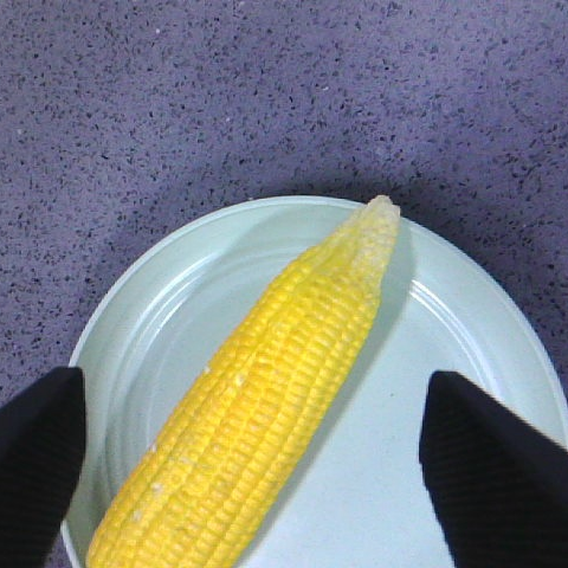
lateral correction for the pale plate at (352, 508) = right
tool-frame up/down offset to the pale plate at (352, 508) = down by 0.094 meters
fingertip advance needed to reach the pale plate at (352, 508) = 0.073 meters
